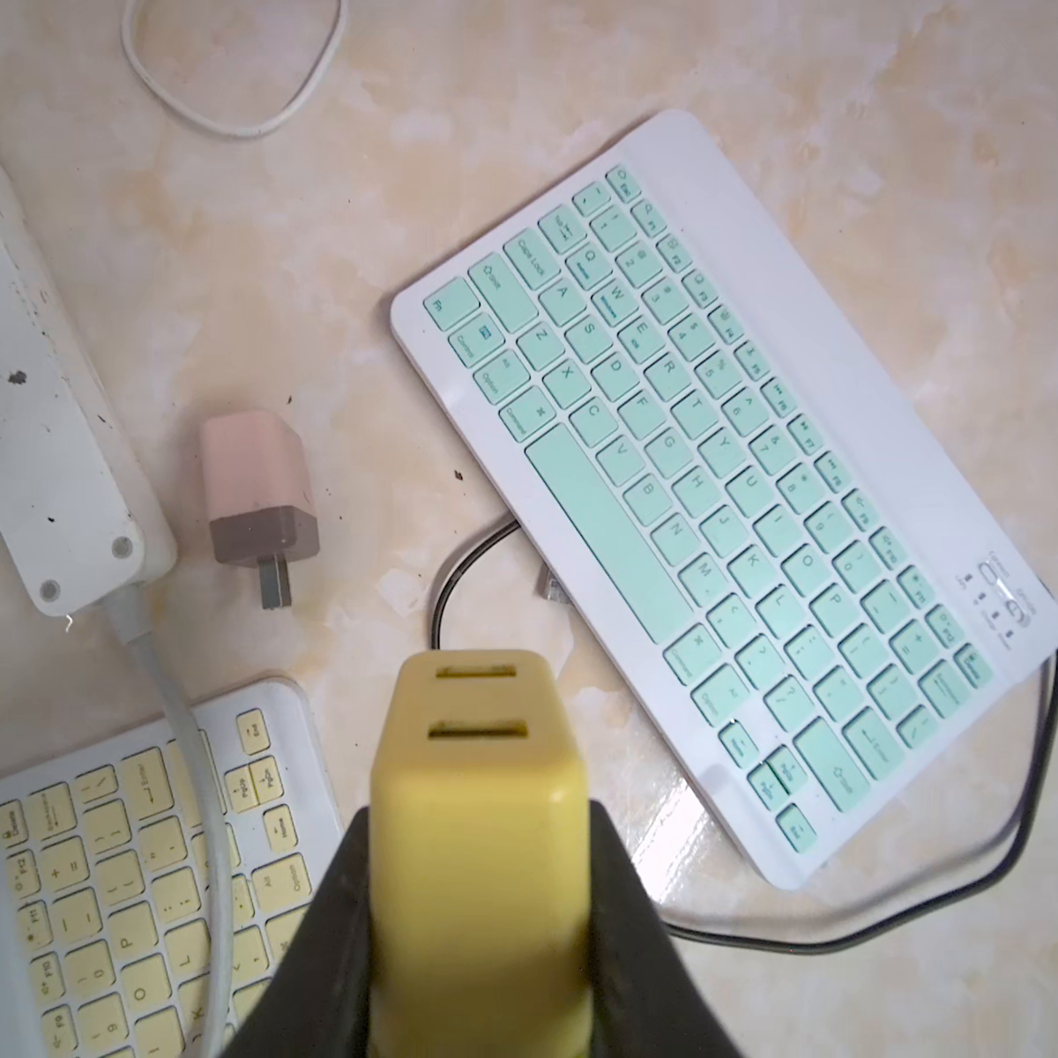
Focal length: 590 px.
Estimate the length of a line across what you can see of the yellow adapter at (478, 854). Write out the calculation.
Actual size ~ 2.4 cm
Edges: (369, 855), (588, 853)
Apparent size = sqrt((588 - 369)**2 + (855 - 853)**2) = 219 px
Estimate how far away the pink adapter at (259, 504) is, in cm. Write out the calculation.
Actual size ~ 6.2 cm
Edges: (244, 411), (277, 608)
Apparent size = sqrt((277 - 244)**2 + (608 - 411)**2) = 200 px
Depth = focal length * actual size / apparent size = 590 * 6.2 / 200 = 18.3 cm
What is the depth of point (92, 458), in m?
0.201
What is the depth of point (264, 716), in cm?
21.6
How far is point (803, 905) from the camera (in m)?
0.218
